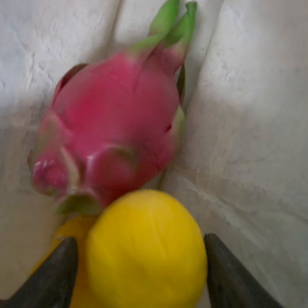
How far are the tips of the gripper jaws from the yellow toy fruit at (x=149, y=262), in inches?
Answer:
Something like 0.9 inches.
